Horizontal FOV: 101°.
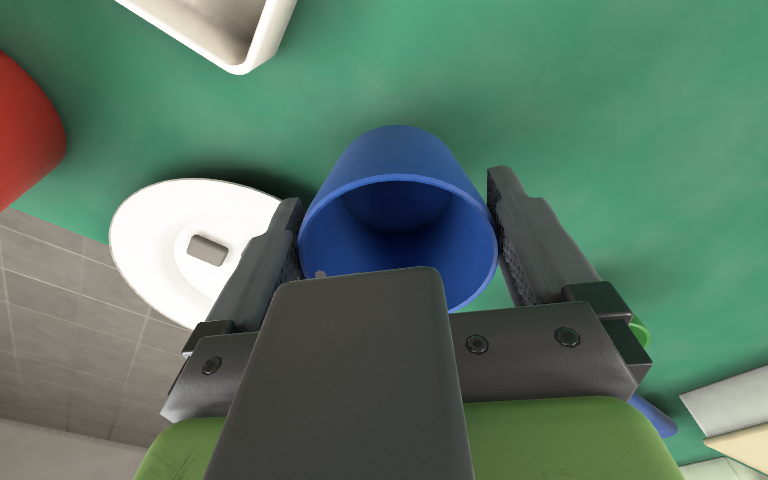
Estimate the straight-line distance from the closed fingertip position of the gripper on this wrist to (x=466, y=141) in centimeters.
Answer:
7.7

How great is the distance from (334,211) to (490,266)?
0.09 m

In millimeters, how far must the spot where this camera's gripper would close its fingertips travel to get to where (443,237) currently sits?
44

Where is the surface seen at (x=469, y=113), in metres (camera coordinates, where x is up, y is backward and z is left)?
(0.075, -0.187, -0.051)

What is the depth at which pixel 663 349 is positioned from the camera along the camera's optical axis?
337 mm

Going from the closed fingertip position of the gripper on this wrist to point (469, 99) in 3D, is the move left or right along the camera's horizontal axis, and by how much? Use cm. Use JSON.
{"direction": "right", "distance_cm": 4.4}

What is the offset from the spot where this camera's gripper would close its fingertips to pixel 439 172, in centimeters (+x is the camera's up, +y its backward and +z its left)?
(0.8, 4.3, -1.5)

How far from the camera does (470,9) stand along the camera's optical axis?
15.6 centimetres

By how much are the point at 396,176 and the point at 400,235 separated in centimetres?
9.9

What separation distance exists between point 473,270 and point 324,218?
0.08m

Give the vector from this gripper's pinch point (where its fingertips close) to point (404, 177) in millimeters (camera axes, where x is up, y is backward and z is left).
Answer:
(5, 49, -2)

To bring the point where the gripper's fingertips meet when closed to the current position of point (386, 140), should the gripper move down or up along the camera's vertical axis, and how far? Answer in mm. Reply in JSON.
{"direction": "up", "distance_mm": 28}

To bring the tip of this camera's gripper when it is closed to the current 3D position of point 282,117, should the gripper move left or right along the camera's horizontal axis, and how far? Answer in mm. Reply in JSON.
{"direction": "left", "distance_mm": 67}

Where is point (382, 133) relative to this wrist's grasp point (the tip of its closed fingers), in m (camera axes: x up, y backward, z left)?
(0.035, 0.006, 0.006)

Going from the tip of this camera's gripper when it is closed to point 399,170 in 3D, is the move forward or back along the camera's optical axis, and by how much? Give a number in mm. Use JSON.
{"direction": "back", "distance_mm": 47}

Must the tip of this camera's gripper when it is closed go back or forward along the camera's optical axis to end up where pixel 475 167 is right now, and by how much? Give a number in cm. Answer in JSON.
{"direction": "forward", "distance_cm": 5.2}

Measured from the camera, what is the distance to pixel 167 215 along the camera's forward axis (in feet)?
0.73

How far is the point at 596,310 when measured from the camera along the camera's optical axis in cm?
7.6

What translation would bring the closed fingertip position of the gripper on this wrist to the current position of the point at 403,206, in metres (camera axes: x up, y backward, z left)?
(0.004, -0.036, -0.007)

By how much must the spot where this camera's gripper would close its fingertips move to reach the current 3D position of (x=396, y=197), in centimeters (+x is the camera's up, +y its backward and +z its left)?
(0.9, -3.2, -0.2)
